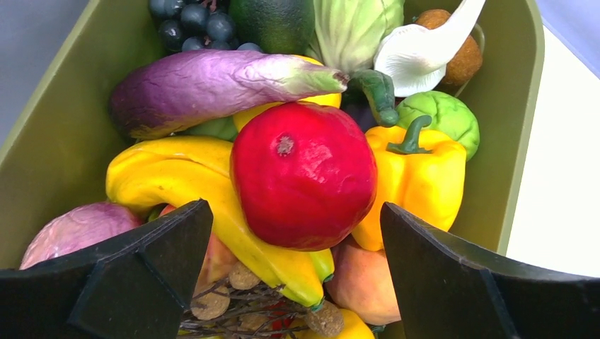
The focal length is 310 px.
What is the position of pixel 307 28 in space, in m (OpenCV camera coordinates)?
(0.002, -0.097, 0.206)

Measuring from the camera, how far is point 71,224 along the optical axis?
16.8 cm

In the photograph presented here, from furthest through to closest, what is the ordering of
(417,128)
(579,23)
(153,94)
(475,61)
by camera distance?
(579,23) → (475,61) → (417,128) → (153,94)

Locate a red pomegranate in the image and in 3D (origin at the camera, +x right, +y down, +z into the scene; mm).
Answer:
[304, 176], at (0, 2, 120)

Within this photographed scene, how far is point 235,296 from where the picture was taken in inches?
6.54

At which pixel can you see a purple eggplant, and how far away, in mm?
(211,85), 145 mm

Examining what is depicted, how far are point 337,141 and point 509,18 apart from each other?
0.207 metres

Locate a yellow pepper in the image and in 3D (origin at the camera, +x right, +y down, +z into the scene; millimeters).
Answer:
(417,176), at (60, 2, 163)

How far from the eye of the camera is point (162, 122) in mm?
178

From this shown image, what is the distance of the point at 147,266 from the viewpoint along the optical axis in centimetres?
9.2

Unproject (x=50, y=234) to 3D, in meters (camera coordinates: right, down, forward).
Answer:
(-0.140, 0.034, 0.168)

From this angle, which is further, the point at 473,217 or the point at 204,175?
the point at 473,217

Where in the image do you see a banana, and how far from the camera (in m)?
(177, 167), 0.186 m

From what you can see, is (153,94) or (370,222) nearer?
(153,94)

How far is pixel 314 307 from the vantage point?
0.171 m

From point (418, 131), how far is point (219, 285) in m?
0.146

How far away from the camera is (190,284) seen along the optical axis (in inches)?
4.88

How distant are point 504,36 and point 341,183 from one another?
216 mm

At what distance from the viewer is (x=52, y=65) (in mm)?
157

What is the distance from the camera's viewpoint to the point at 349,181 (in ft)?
0.413

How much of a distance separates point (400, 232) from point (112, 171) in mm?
192
